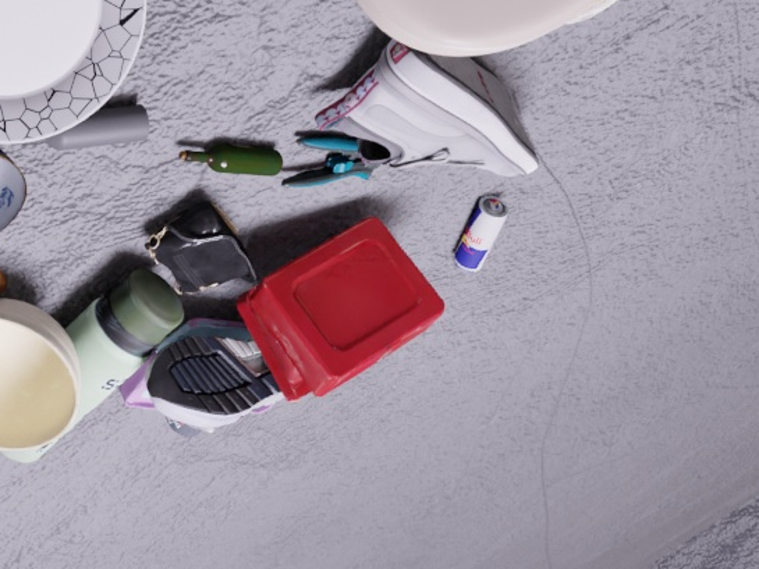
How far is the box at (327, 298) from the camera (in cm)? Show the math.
Opposite edges: (262, 357), (413, 262)
Real size across the view ~ 17.3 cm
Size in the image = sqrt((413 - 262)**2 + (357 - 262)**2) = 178 px
Focal length ~ 1280 px
Distance from the camera = focal length * real size / size in the image = 1280 * 17.3 / 178 = 124.4 cm
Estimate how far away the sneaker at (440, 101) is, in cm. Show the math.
Opposite edges: (315, 115), (538, 164)
Real size across the view ~ 20.8 cm
Size in the image = sqrt((538 - 315)**2 + (164 - 115)**2) = 228 px
Distance from the camera = focal length * real size / size in the image = 1280 * 20.8 / 228 = 116.8 cm
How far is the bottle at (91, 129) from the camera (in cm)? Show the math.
Opposite edges: (47, 139), (149, 124)
Real size across the view ~ 8.2 cm
Size in the image = sqrt((149 - 47)**2 + (139 - 124)**2) = 103 px
Distance from the camera = focal length * real size / size in the image = 1280 * 8.2 / 103 = 101.9 cm
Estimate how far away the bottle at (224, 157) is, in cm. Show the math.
Opposite edges: (178, 155), (283, 161)
Real size across the view ~ 9.2 cm
Size in the image = sqrt((283 - 178)**2 + (161 - 155)**2) = 105 px
Distance from the camera = focal length * real size / size in the image = 1280 * 9.2 / 105 = 112.2 cm
